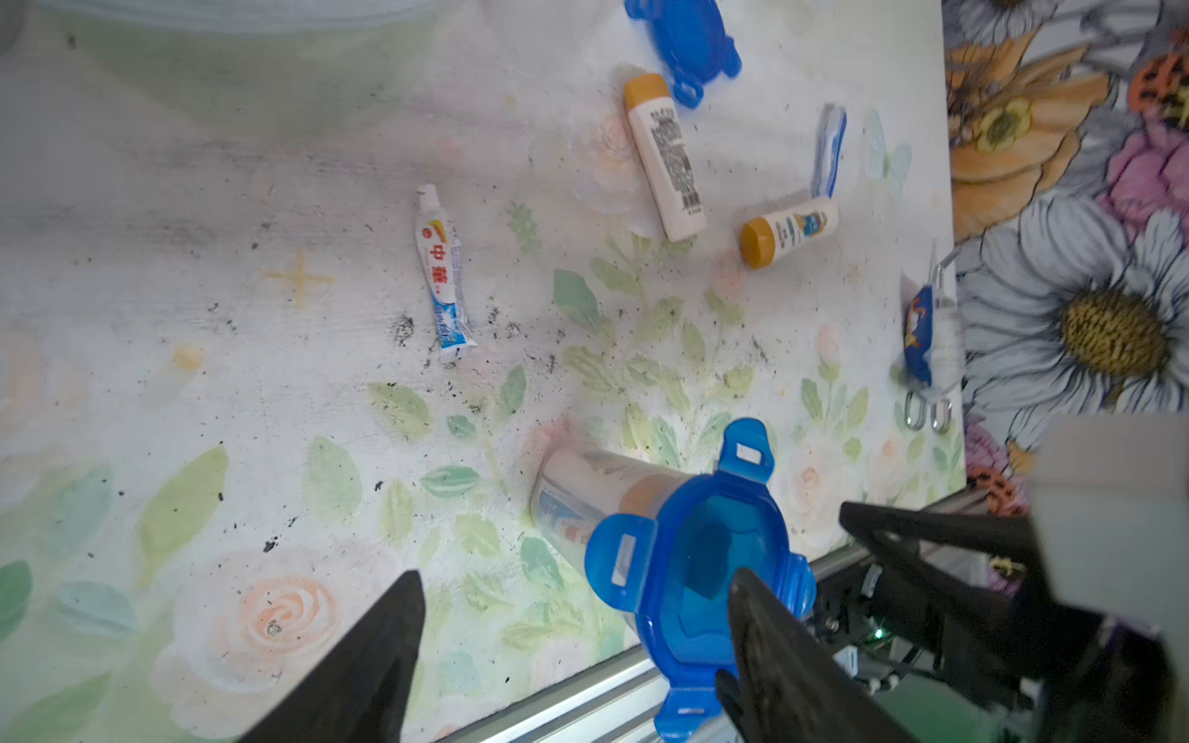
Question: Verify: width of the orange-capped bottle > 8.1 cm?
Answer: no

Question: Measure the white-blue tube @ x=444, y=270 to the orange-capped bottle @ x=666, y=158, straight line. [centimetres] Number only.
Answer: 19.2

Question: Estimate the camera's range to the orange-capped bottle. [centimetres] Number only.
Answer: 32.6

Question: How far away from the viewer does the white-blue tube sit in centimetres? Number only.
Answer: 25.4

